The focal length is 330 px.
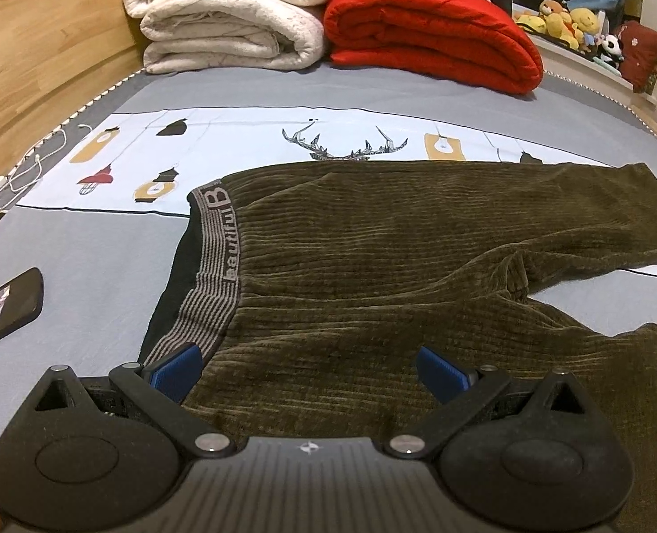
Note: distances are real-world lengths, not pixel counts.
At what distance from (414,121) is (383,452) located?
523 millimetres

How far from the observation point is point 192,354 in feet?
0.396

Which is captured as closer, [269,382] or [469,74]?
[269,382]

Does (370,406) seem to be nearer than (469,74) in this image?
Yes

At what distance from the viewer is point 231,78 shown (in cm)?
64.7

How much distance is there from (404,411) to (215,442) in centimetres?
16.6

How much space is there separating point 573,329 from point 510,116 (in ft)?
1.677

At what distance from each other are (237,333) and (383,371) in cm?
10.2

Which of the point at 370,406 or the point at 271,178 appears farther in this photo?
the point at 271,178

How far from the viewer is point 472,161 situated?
15.75 inches

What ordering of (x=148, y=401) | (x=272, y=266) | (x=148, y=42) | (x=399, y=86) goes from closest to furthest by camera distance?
(x=148, y=401) → (x=272, y=266) → (x=399, y=86) → (x=148, y=42)

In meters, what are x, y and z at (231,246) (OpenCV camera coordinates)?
(-0.083, -0.017, 0.278)

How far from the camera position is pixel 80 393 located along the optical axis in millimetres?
66

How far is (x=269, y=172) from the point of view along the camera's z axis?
1.111 feet

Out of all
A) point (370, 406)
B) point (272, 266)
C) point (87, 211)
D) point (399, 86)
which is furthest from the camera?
point (399, 86)

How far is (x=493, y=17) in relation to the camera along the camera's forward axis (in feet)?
1.690

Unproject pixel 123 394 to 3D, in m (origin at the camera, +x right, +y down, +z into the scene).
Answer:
(-0.056, 0.035, 0.074)

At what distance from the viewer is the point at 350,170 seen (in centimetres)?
36.7

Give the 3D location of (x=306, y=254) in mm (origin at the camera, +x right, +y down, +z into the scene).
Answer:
(-19, -10, 276)

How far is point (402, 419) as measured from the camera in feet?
0.638

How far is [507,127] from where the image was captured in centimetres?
51.1

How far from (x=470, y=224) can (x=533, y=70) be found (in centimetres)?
61.5

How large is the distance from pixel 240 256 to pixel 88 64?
79.5cm
